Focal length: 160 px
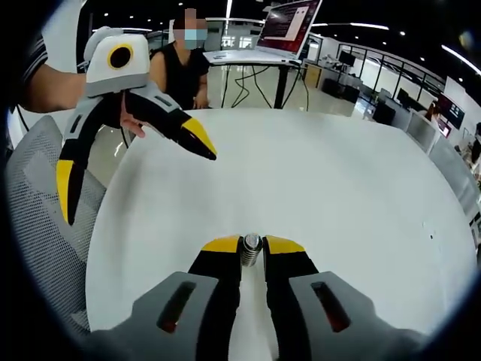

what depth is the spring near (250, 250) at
10.8 cm
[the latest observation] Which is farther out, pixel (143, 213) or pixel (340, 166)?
Pixel (340, 166)
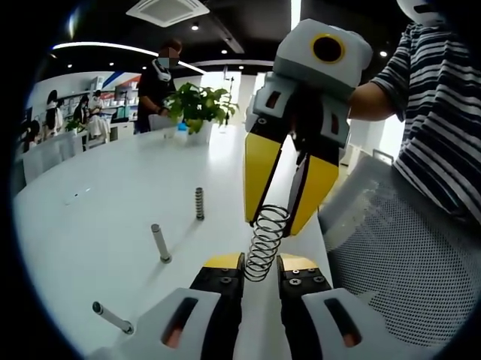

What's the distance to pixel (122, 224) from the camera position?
19.9 cm
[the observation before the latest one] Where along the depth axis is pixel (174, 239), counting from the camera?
15.2 cm
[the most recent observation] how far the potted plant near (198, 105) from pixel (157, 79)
70.9 cm
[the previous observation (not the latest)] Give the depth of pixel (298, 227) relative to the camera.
18.1 cm
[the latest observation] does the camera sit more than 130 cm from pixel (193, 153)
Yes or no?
No
